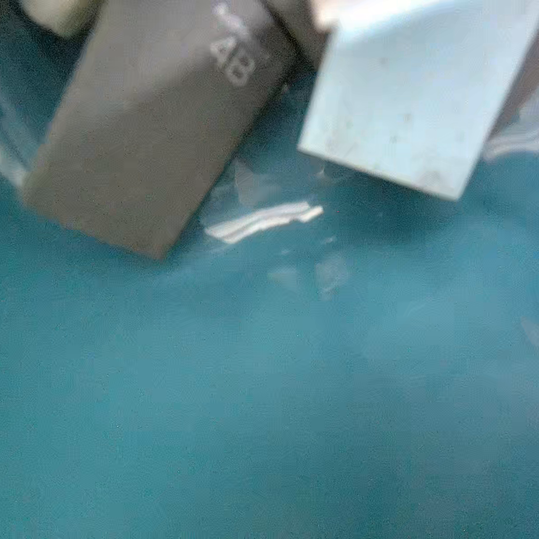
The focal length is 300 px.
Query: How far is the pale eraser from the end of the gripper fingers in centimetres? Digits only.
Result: 9.1
